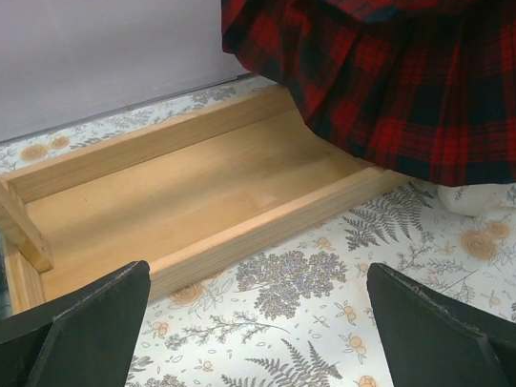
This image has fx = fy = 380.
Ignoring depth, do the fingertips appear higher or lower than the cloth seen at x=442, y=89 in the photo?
lower

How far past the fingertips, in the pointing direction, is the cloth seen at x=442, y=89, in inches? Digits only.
11.1

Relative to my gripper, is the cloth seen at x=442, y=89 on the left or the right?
right

